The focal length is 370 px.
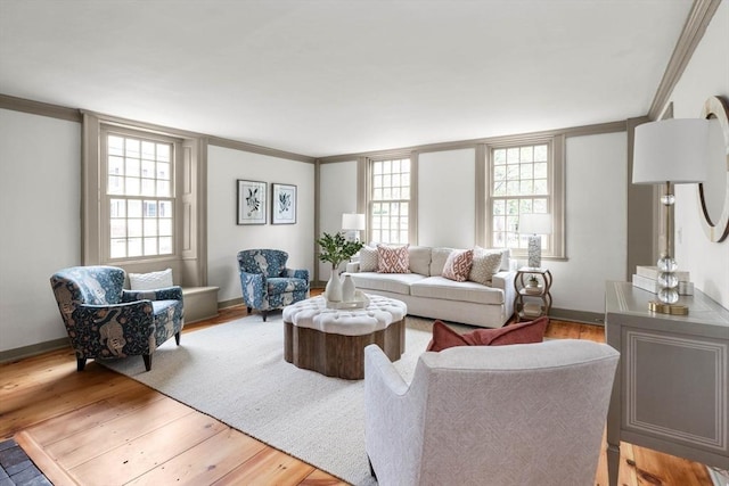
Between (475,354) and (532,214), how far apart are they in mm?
3991

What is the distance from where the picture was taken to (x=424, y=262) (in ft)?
18.1

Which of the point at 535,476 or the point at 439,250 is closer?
the point at 535,476

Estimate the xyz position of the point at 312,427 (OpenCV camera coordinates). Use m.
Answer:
(-0.33, 1.16, 2.35)

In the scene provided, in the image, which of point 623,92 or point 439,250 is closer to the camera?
point 623,92

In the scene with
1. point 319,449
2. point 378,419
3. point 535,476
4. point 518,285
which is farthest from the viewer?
point 518,285

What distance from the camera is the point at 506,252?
4934 mm

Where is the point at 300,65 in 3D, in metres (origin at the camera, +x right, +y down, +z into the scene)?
(-0.49, -1.36, 2.87)

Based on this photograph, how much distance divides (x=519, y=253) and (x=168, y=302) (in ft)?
14.4

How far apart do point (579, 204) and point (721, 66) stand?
122 inches

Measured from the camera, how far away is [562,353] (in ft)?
3.61

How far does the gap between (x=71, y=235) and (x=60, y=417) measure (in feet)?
7.20

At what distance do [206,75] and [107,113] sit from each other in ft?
6.06

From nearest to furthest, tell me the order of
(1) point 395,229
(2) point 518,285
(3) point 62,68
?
(3) point 62,68 → (2) point 518,285 → (1) point 395,229

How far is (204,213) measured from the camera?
5.19 meters

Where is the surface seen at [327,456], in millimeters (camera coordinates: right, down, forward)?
(-203, 1175, 2053)

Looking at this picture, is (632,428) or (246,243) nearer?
(632,428)

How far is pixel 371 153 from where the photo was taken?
646 centimetres

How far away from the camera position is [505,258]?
16.0ft

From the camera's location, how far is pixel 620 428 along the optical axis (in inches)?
65.7

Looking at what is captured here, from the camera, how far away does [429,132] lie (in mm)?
5020

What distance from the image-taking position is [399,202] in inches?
250

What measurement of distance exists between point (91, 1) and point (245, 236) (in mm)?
3972
